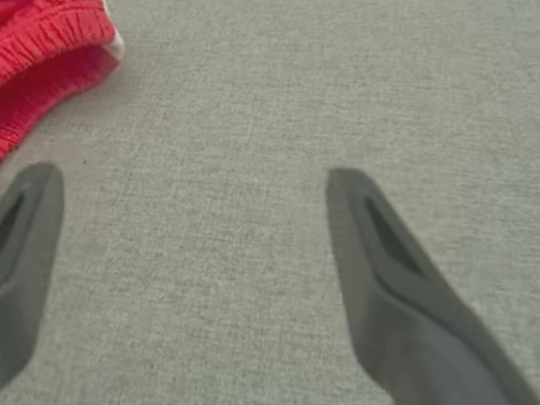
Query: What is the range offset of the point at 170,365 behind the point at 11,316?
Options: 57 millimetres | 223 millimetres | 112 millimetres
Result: 112 millimetres
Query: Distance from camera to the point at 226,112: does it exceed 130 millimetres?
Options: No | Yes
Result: Yes
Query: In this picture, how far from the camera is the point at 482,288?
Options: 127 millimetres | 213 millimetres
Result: 213 millimetres
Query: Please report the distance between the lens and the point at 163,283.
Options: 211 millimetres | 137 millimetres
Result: 211 millimetres
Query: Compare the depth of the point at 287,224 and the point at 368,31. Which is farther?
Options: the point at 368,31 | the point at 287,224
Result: the point at 368,31
